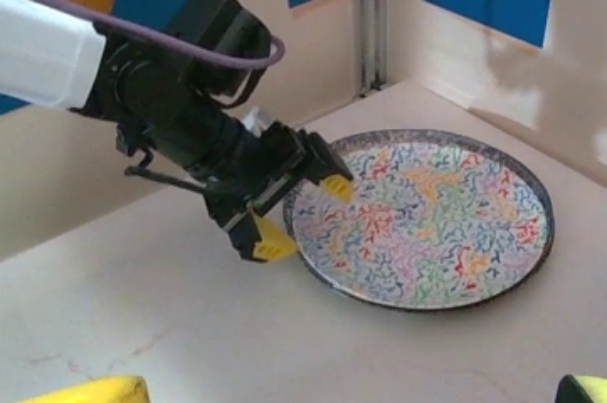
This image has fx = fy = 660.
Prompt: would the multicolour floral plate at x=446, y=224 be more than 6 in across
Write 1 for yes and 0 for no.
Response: 1

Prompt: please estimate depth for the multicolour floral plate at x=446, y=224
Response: I'd say 66.3 cm.

